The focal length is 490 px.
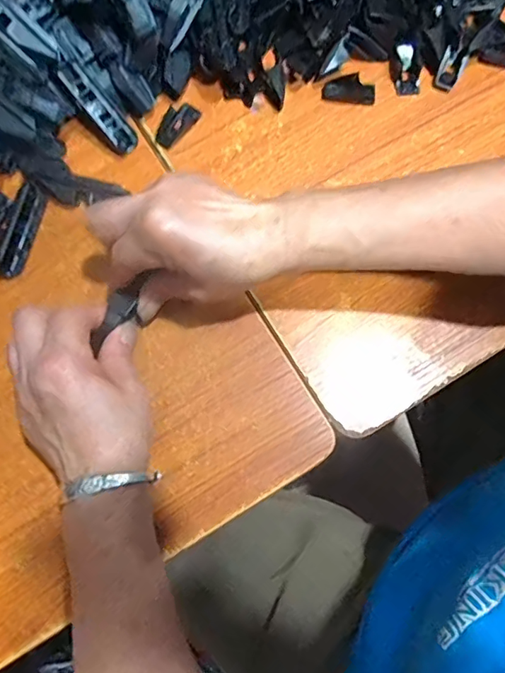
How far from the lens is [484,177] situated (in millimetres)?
276

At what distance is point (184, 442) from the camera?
1.120ft

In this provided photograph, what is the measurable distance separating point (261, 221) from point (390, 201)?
76 millimetres

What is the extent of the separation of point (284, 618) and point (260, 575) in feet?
0.131

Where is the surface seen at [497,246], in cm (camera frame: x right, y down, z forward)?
(13.9, -5.1, 27.8)

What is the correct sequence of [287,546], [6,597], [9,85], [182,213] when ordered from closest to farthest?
[182,213], [6,597], [9,85], [287,546]

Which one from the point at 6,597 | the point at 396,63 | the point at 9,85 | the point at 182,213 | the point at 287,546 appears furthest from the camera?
the point at 287,546

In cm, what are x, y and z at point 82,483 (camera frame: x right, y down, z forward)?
(-9.7, 8.4, 28.0)

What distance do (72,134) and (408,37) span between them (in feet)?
0.931

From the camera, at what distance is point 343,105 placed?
1.331 feet

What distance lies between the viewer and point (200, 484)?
0.334 m

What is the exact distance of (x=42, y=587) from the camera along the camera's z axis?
320 mm

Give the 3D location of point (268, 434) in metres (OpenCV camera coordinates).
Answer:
(0.011, 0.069, 0.341)

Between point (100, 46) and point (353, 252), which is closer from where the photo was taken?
point (353, 252)

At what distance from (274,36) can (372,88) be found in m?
0.091

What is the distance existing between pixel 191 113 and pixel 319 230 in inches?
7.22

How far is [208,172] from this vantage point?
1.295 feet

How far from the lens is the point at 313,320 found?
14.04 inches

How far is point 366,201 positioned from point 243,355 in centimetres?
13.4

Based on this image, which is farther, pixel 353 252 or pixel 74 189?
pixel 74 189

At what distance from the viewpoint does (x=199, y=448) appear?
34.0 centimetres

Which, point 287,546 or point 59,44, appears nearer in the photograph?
point 59,44

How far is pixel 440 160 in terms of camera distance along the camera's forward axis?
0.390 metres
